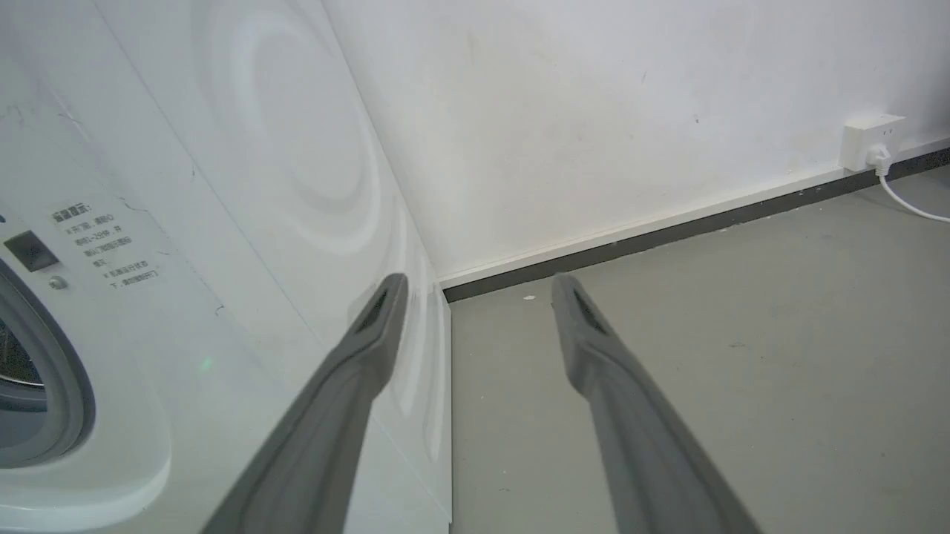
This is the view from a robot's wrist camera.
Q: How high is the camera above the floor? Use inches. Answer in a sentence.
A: It's 20.1 inches up.
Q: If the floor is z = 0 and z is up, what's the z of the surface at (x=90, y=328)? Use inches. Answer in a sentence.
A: Its height is 16.8 inches.
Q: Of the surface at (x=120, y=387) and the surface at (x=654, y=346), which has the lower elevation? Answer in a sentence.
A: It's the surface at (x=654, y=346).
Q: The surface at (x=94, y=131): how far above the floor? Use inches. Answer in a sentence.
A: Its height is 20.6 inches.
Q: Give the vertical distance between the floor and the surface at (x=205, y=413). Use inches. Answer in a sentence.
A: Its height is 13.9 inches.
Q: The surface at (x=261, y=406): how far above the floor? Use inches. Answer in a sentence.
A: It's 13.7 inches up.
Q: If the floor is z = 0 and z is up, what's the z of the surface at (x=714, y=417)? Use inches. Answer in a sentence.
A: It's 0.0 inches up.
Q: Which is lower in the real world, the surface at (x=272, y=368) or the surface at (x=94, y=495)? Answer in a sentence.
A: The surface at (x=94, y=495) is lower.
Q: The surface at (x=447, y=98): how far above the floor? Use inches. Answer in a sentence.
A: Its height is 16.6 inches.
